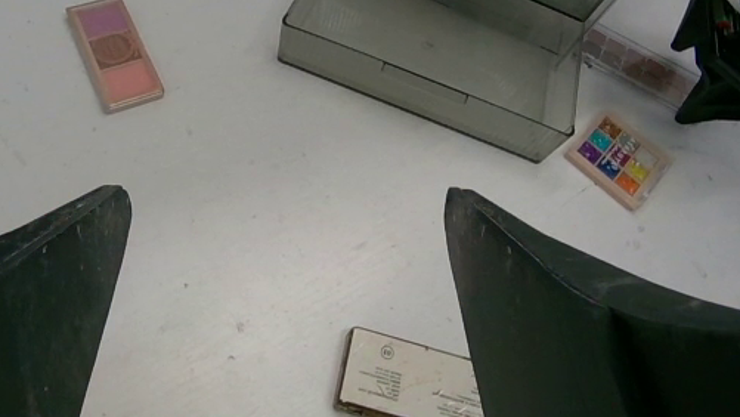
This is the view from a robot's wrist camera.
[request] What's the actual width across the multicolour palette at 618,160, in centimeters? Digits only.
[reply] 7.0
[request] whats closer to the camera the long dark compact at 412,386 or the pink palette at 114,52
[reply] long dark compact
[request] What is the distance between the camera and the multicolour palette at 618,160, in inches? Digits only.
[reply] 19.2
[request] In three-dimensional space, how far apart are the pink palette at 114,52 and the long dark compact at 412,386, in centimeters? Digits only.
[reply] 32.9
